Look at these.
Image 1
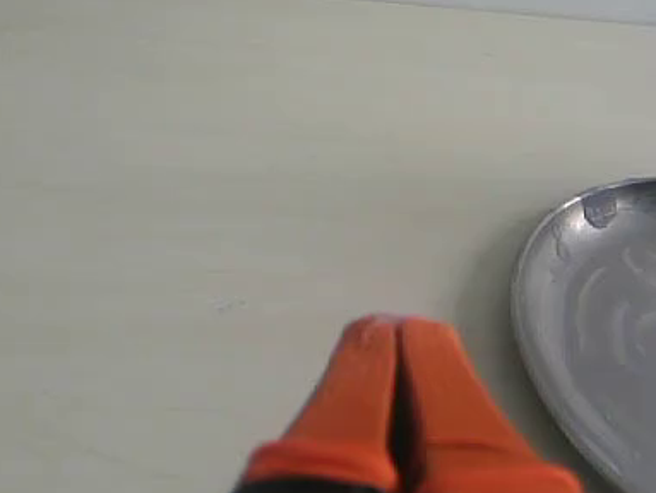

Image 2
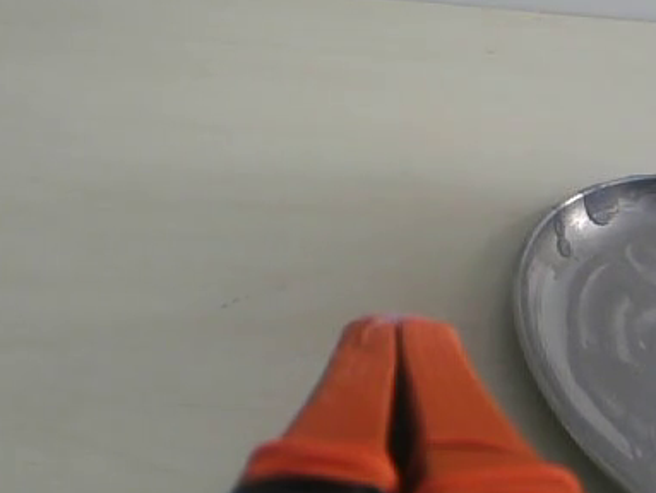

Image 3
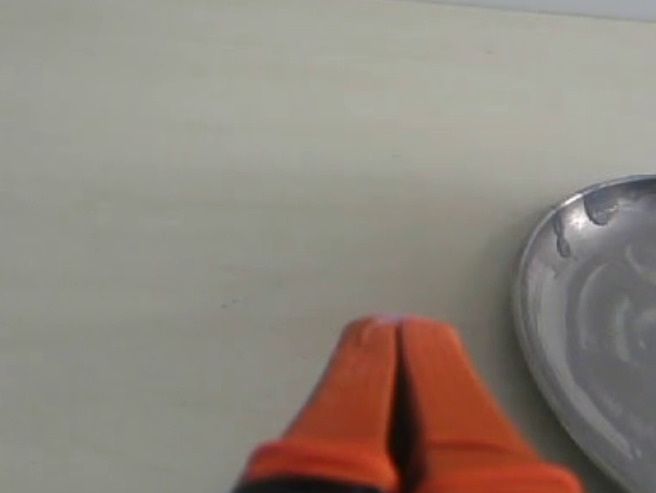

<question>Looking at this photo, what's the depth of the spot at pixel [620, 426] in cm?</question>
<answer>about 33.6 cm</answer>
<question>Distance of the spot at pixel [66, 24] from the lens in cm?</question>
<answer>about 56.4 cm</answer>
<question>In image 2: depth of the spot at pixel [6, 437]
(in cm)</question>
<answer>about 31.9 cm</answer>
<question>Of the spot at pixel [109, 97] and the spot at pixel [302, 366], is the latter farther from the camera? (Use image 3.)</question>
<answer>no</answer>
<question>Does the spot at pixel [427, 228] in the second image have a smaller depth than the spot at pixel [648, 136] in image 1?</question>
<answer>yes</answer>
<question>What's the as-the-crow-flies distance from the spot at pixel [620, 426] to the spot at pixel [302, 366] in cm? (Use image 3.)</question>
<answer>about 12.9 cm</answer>
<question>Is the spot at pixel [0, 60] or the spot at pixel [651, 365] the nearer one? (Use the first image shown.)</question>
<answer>the spot at pixel [651, 365]</answer>
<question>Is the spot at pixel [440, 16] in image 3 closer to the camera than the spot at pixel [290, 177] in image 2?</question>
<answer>no</answer>
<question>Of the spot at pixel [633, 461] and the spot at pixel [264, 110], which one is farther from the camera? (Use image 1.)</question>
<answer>the spot at pixel [264, 110]</answer>
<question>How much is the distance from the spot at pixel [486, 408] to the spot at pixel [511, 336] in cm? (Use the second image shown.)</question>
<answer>about 28.9 cm</answer>
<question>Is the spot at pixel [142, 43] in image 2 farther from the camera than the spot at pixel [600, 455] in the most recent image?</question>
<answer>yes</answer>
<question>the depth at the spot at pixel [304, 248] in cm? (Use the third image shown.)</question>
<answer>about 40.9 cm</answer>
